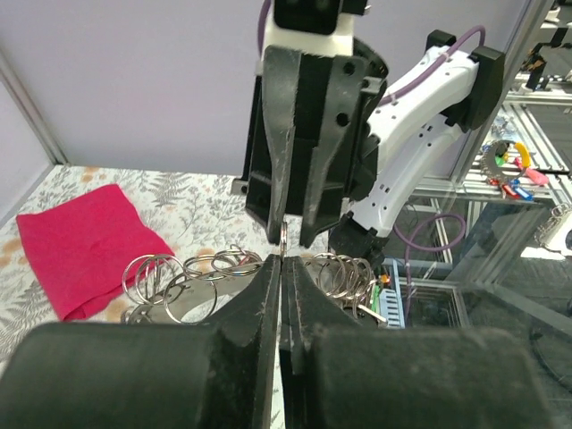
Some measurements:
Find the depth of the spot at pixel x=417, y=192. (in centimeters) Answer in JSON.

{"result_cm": 82.8}

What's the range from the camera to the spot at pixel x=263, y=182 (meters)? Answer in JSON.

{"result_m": 0.214}

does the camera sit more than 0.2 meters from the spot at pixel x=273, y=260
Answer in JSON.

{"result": false}

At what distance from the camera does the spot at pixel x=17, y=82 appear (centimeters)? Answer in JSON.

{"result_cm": 76.9}

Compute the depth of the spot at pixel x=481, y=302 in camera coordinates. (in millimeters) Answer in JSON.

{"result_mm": 794}

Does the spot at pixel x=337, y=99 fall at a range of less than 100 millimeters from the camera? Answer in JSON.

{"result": false}

